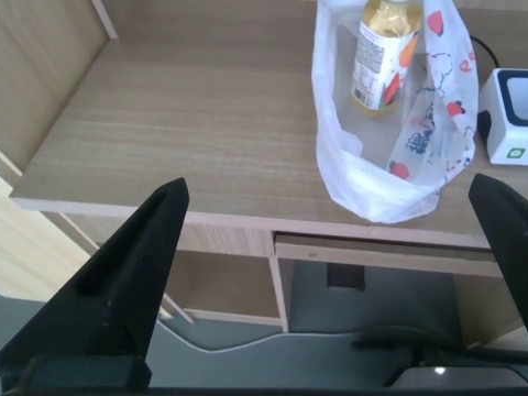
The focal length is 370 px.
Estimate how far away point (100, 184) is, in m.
0.45
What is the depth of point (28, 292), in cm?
95.8
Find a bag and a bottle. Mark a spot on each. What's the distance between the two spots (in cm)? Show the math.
Bag: pixel (389, 157), depth ≈ 45.8 cm
Bottle: pixel (393, 17), depth ≈ 39.9 cm
Gap in the image plane ≈ 14.8 cm
Depth gap = 45.8 - 39.9 = 5.9 cm
Total distance = sqrt(gap in the image plane^2 + depth gap^2) = sqrt(14.8^2 + 5.9^2) = 15.9 cm
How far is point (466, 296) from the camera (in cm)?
101.4
